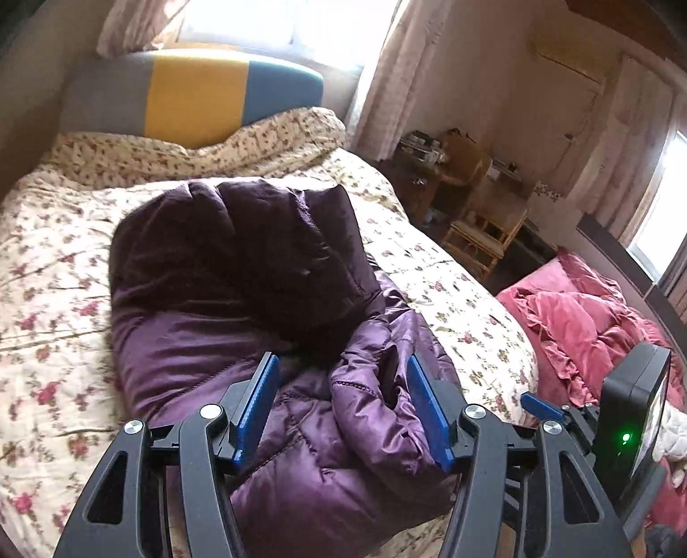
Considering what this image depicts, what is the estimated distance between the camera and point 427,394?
8.6 cm

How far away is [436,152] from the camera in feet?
5.520

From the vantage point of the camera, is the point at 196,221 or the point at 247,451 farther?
the point at 196,221

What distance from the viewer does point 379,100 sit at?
1.240 meters

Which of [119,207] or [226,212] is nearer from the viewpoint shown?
[226,212]

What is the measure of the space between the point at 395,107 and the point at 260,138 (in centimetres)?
76.9

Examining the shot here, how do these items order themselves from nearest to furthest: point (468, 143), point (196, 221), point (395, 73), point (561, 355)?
point (196, 221)
point (561, 355)
point (395, 73)
point (468, 143)

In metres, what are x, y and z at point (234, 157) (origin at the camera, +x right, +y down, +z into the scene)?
(-0.394, -0.444, 0.883)

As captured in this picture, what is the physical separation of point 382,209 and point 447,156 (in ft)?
5.013

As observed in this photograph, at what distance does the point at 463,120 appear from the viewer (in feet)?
6.180

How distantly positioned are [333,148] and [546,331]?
40.58 inches

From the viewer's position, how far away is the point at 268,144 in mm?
966

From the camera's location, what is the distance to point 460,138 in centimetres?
181.7

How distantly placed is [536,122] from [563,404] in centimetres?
260.9

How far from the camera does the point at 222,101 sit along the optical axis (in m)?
0.786

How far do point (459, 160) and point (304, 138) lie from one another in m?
1.285

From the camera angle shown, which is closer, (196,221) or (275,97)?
(196,221)

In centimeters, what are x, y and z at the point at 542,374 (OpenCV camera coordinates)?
(53.0, 24.7, 56.3)

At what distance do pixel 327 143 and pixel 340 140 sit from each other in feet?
0.226

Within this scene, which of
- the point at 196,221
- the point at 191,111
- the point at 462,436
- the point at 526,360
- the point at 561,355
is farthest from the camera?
the point at 191,111

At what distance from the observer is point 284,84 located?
914 mm

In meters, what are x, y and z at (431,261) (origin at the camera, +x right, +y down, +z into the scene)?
(0.179, -0.036, 0.542)

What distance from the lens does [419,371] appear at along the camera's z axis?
0.323ft
